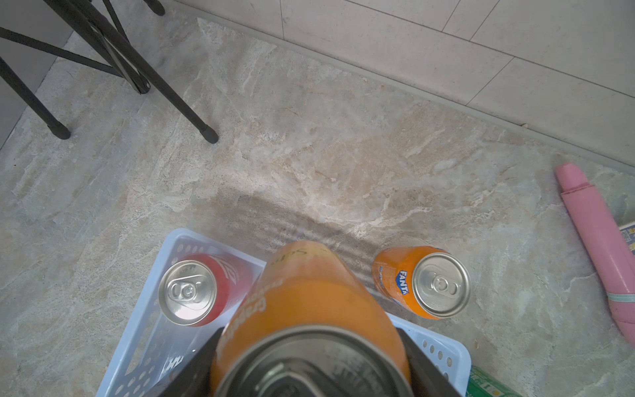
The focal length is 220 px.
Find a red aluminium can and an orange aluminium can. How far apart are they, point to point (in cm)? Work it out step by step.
Red aluminium can: at (206, 283), depth ≈ 20.9 cm
Orange aluminium can: at (420, 276), depth ≈ 20.7 cm
Difference in the image plane ≈ 20.0 cm
Depth difference = 20.9 - 20.7 = 0.2 cm
Distance = √(difference in the image plane² + depth difference²) = √(20.0² + 0.2²) = 20.0 cm
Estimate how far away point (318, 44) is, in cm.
34.3
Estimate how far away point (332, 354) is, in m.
0.062
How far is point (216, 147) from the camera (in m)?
0.357
